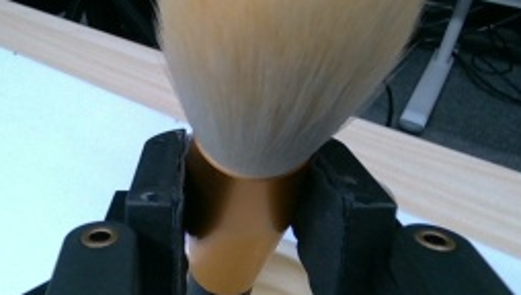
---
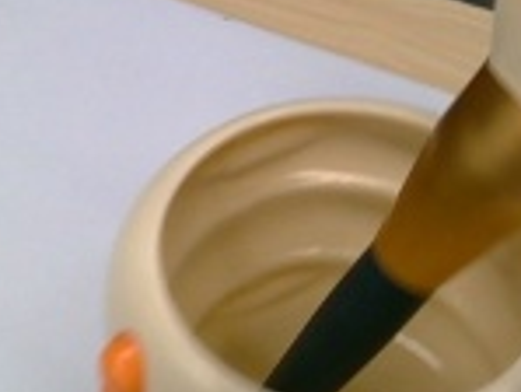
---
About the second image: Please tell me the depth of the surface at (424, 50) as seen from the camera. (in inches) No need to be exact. 15in
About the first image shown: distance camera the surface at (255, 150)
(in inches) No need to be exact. 3in
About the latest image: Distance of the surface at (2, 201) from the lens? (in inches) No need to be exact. 12in
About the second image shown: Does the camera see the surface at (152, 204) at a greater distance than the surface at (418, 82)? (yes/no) no
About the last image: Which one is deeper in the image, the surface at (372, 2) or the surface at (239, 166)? the surface at (372, 2)
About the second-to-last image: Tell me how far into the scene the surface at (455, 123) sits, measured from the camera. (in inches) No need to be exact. 55in
